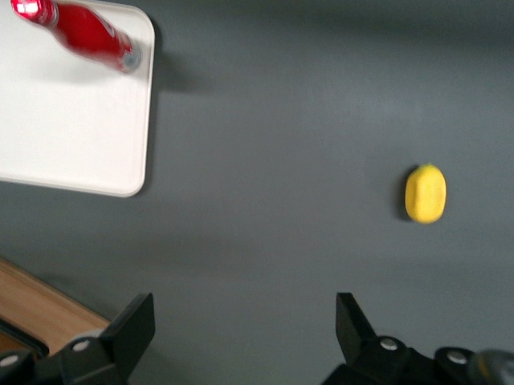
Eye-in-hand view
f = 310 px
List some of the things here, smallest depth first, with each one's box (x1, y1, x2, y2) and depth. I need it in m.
red bottle: [11, 0, 141, 72], 0.309 m
yellow lemon: [405, 164, 447, 224], 0.432 m
white tray: [0, 0, 155, 197], 0.453 m
brown wooden box: [0, 258, 108, 355], 0.454 m

